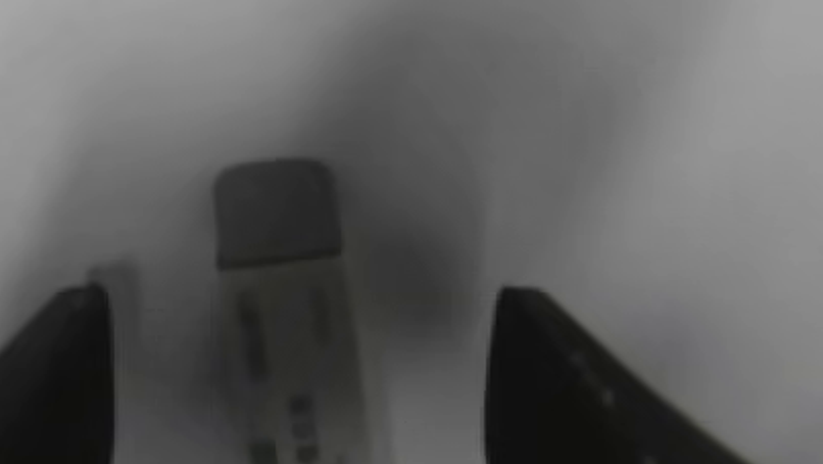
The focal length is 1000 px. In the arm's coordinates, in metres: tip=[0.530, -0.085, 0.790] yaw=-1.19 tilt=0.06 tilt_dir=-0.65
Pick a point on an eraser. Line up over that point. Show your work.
Eraser: pixel (301, 418)
Going straight down, the gripper lands at: (299, 391)
Error right in the image ≈ -0.001 m
Error up in the image ≈ 0.004 m
Image right, in the arm's axes = (cos(yaw), sin(yaw)) = (cos(-1.19), sin(-1.19)) = (0.372, -0.928)
Image up, in the arm's axes = (-sin(yaw), cos(yaw)) = (0.928, 0.372)
Move = error right × image right + error up × image up = -0.001 × (0.372, -0.928) + 0.004 × (0.928, 0.372) = (0.003, 0.002) m
New position = tip + move = (0.530, -0.085) + (0.003, 0.002) = (0.533, -0.083) m
Length of the move = √(0.003² + 0.002²) = 0.004 m
Lined up to begin with (within 0.02 m)? 0.004 < 0.02, so yes
